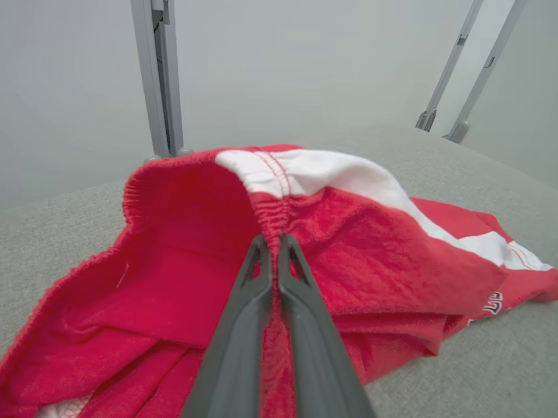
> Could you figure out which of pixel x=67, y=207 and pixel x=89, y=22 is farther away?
pixel x=89, y=22
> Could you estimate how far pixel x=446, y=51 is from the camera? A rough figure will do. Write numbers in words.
nine hundred forty-five millimetres
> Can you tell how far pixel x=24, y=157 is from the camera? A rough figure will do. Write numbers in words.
four hundred forty-one millimetres
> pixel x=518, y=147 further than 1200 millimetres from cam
no
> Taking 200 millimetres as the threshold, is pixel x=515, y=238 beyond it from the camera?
yes
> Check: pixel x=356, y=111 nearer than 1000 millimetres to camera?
yes
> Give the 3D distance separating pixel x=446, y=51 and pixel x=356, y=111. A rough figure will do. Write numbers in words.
four hundred seven millimetres
